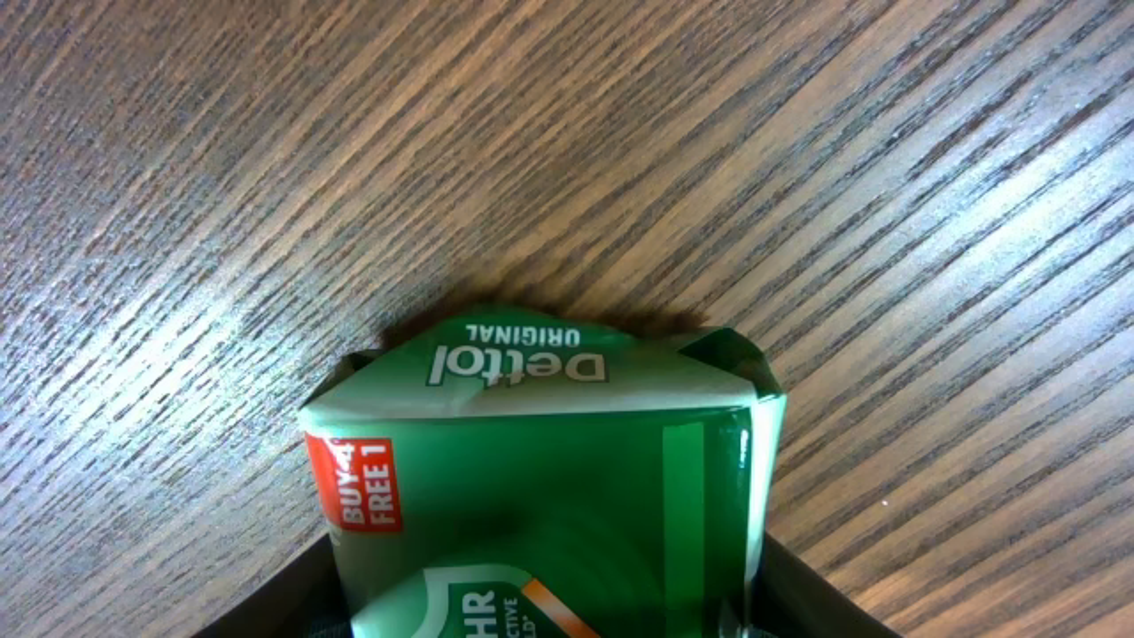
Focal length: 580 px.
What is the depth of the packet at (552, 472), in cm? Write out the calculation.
Actual size ~ 4.9 cm
Endpoints: (314, 472), (769, 472)
Size in the image = 769 - 314 = 455 px
Distance = focal length * actual size / size in the image = 580 * 4.9 / 455 = 6.2 cm
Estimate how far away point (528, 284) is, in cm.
8.2
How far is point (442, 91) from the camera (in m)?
0.074
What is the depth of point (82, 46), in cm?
7.3
